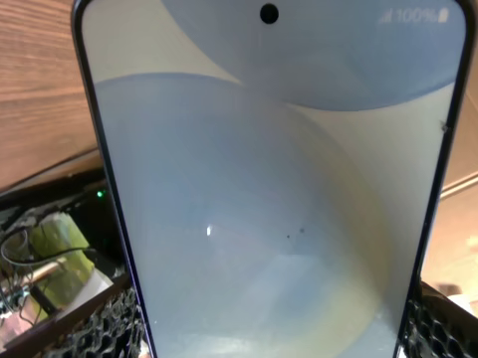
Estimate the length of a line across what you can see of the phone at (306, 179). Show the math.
Real size: about 7.5 cm
Endpoints: (108, 179), (441, 179)
Apparent size = 441 - 108 = 333 px
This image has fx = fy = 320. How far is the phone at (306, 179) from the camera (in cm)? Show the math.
Distance from the camera = focal length * real size / apparent size = 320 * 7.5 / 333 = 7.2 cm
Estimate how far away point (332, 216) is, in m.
0.076
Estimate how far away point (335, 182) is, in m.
0.073
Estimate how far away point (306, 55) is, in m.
0.063
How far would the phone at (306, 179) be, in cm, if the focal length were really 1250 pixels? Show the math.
Distance from the camera = focal length * real size / apparent size = 1250 * 7.5 / 333 = 28.2 cm
